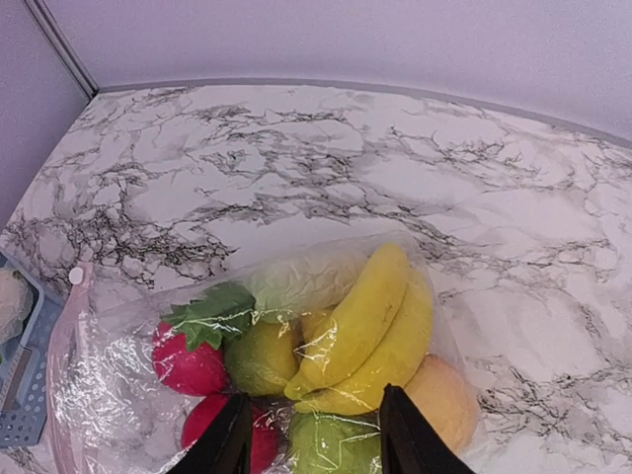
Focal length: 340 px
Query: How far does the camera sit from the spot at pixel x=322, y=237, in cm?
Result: About 34.9 cm from the camera.
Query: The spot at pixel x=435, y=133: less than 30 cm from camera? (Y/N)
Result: N
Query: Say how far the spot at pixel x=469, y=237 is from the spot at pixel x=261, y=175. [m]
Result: Approximately 0.248 m.
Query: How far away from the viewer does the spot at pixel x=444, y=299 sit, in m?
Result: The camera is 0.296 m from the spot at pixel x=444, y=299.
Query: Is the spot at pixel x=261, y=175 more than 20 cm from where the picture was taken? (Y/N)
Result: Y
